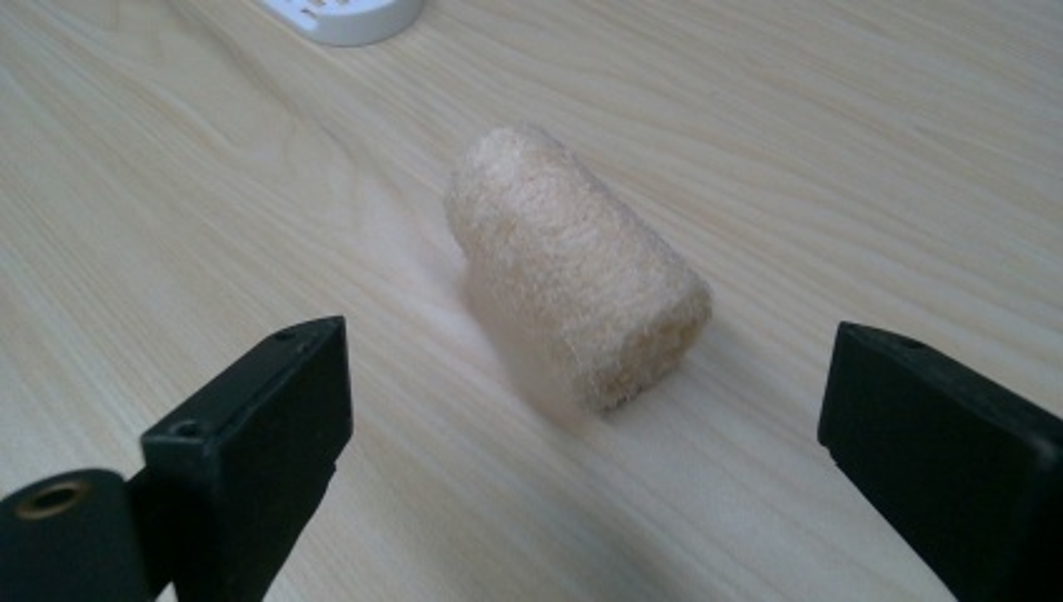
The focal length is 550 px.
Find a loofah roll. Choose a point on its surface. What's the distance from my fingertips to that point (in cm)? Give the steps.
Where the fingertips would meet: pixel (573, 332), depth ~ 11.2 cm
Loofah roll: pixel (580, 274), depth ~ 14.2 cm
Forward = object depth - fingertip depth = 14.2 - 11.2 = 3.0 cm
Right of the fingertips ~ 0.4 cm
Down from the fingertips ~ -1.3 cm
Total distance = sqrt(forward**2 + right**2 + down**2) = sqrt(3.0**2 + 0.4**2 + (-1.3)**2) = 3.3 cm
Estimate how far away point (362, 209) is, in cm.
21.1
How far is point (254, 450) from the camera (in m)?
0.06
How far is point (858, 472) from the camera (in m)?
0.08
